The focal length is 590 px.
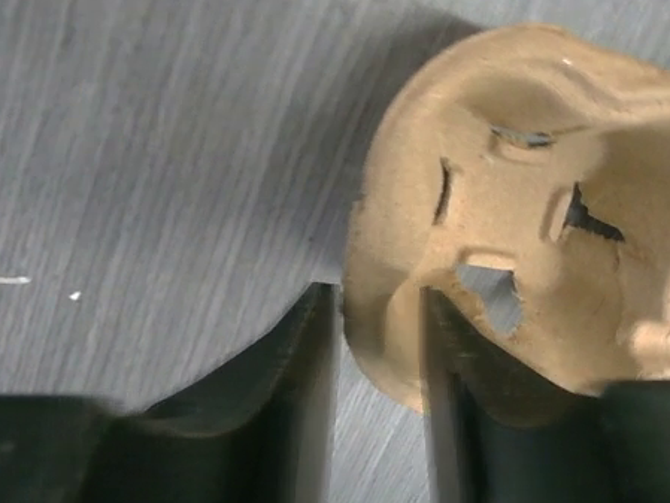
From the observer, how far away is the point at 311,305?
12.9 centimetres

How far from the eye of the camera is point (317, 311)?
12.6 cm

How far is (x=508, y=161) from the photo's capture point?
16.5 centimetres

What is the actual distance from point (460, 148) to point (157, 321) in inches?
4.16

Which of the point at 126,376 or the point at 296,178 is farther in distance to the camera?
the point at 126,376

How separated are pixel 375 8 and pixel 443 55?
1.65 inches

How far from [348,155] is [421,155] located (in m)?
0.048

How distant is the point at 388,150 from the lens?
0.410 feet

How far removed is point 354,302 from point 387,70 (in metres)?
0.068

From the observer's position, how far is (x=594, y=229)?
179mm

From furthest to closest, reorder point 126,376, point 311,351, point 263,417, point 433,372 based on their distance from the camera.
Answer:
point 126,376 → point 433,372 → point 311,351 → point 263,417

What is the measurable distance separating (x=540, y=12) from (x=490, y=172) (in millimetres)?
48

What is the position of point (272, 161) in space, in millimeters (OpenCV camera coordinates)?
(-18, -26, 170)

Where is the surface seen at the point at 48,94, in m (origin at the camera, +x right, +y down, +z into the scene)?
(-0.074, -0.041, 0.157)

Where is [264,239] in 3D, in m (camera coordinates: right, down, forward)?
(-0.021, -0.004, 0.179)

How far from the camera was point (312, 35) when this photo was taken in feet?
0.514

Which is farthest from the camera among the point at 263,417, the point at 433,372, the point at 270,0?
the point at 270,0

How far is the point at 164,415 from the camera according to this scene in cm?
7.3

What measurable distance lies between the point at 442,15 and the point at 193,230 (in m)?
0.094

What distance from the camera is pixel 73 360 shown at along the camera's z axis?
0.189 m

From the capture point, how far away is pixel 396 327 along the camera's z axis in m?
0.146

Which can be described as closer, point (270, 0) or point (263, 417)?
point (263, 417)

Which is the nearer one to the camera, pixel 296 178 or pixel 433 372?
pixel 433 372
